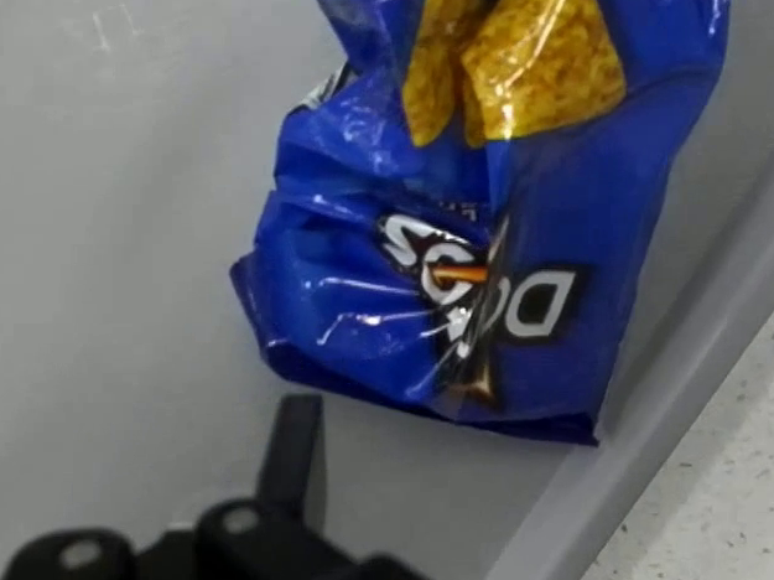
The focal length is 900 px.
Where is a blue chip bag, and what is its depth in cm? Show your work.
Location: (436, 273)
Endpoints: (291, 111), (665, 182)
Size in pixels = √((665 − 291)² + (182 − 111)²) = 381 px
Actual size ≈ 9.2 cm
Distance = focal length × actual size ÷ size in pixels = 900 × 9.2 ÷ 381 = 21.7 cm
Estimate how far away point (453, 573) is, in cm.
30.7
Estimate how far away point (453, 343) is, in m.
0.218
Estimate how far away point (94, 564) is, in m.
0.104
